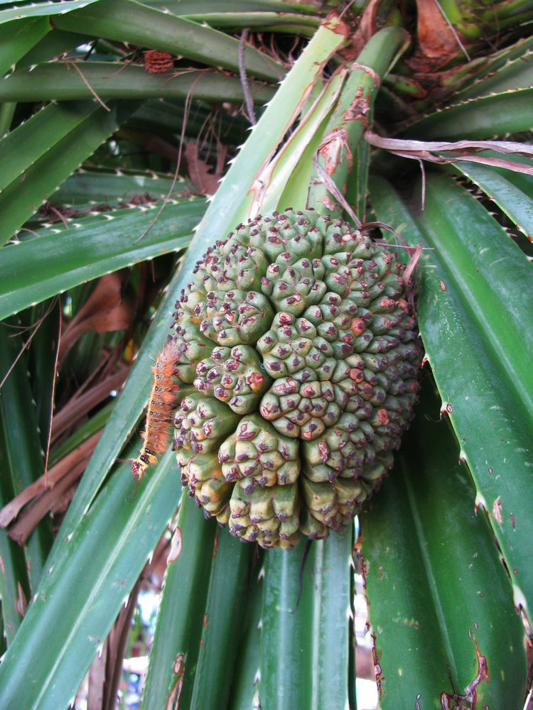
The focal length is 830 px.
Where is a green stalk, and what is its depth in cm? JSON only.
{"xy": [353, 115], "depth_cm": 53.7}
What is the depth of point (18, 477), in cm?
62.6
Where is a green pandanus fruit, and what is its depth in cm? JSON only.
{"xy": [293, 377], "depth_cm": 43.9}
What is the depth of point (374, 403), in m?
0.450
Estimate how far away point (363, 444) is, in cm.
44.5
